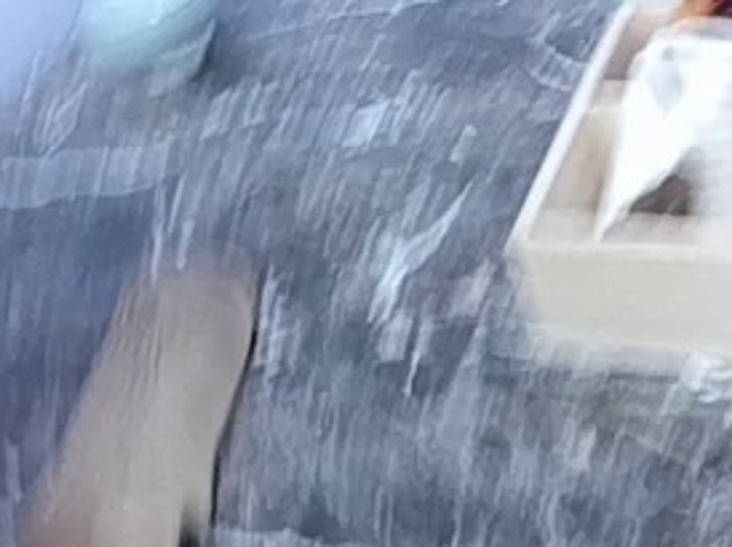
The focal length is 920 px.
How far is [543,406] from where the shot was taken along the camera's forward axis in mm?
300

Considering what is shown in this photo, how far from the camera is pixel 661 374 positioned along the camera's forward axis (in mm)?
288

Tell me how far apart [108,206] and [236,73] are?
13.8 cm

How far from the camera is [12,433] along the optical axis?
0.400 m

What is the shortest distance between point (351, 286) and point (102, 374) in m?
0.122

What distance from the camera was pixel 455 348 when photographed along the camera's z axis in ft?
1.105

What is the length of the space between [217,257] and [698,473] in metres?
0.260

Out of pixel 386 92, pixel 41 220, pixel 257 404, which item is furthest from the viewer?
pixel 41 220

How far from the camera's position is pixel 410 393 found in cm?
32.8

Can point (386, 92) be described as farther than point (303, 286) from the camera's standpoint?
Yes

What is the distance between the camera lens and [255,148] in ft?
1.682

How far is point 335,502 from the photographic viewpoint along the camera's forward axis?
0.992 feet

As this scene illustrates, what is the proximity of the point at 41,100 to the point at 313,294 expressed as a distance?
1.462 ft

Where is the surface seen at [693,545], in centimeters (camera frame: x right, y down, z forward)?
(9.2, 7.8, 24.0)

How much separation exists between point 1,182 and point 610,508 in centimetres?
51.6

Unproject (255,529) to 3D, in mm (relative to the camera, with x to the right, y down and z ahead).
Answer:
(-39, 87, 305)

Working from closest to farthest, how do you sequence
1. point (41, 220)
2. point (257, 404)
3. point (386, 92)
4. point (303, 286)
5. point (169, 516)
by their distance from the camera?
point (169, 516) < point (257, 404) < point (303, 286) < point (386, 92) < point (41, 220)

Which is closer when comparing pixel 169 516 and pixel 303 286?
pixel 169 516

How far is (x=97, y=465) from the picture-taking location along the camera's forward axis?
36.1 centimetres

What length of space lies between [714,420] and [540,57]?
0.267m

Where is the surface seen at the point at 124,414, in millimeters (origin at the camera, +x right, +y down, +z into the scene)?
(-104, 59, 379)

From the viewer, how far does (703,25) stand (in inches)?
11.97
